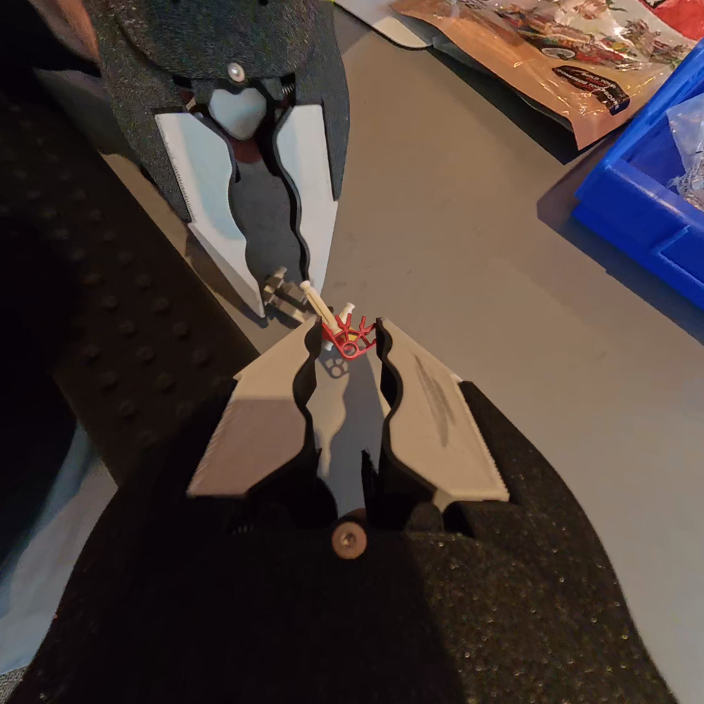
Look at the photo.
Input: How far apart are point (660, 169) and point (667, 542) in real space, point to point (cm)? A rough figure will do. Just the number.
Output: 29
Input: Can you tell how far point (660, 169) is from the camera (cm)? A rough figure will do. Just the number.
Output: 25
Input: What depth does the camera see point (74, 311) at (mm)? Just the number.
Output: 180
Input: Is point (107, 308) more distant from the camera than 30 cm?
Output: No.
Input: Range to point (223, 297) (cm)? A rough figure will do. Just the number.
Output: 21
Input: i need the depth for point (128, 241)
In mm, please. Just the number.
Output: 196
